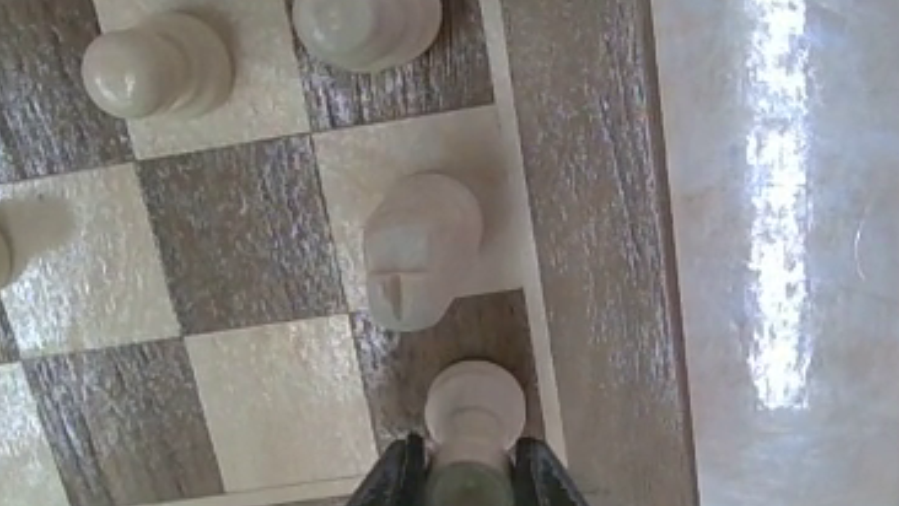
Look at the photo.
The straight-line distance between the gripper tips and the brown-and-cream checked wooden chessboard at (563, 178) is 1.9 in.
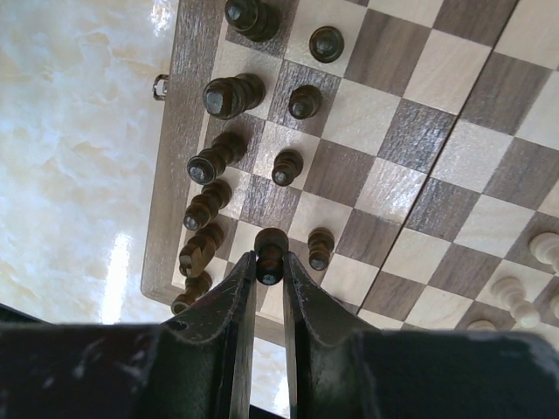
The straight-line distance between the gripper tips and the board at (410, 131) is 3.7 in.
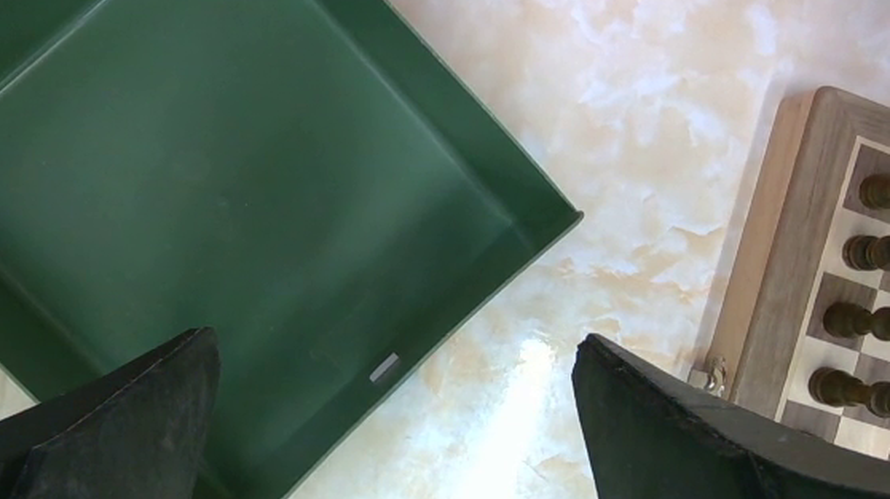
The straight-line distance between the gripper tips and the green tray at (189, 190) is 6.1 in.
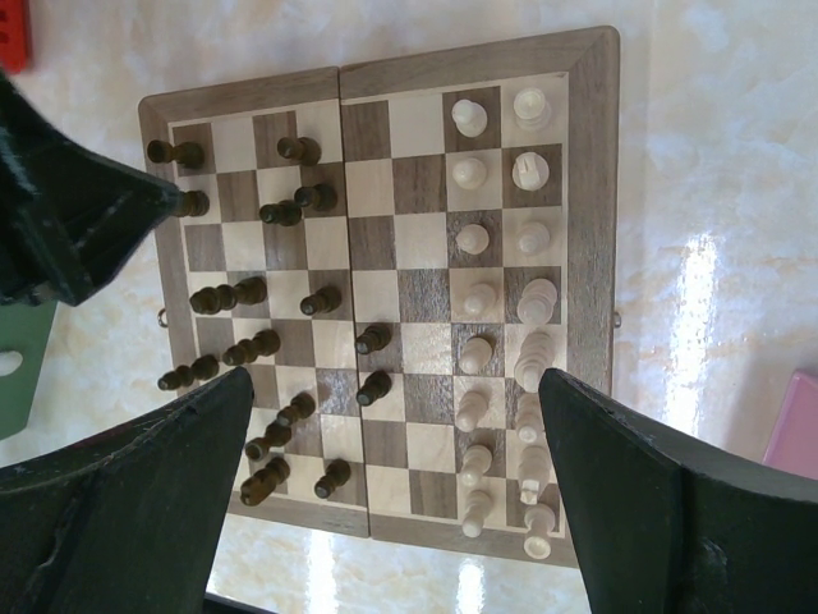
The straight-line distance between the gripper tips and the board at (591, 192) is 6.2 in.
